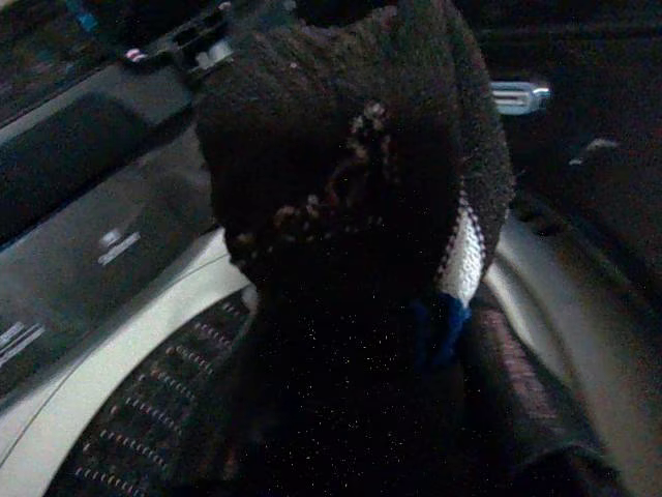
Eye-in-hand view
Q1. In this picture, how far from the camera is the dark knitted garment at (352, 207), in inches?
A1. 2.3

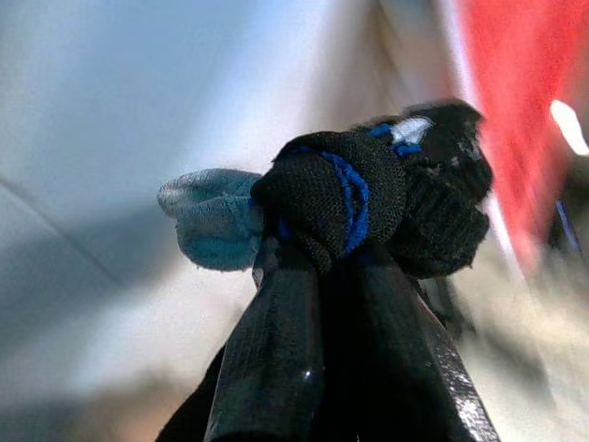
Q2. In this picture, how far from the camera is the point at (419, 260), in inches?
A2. 4.0

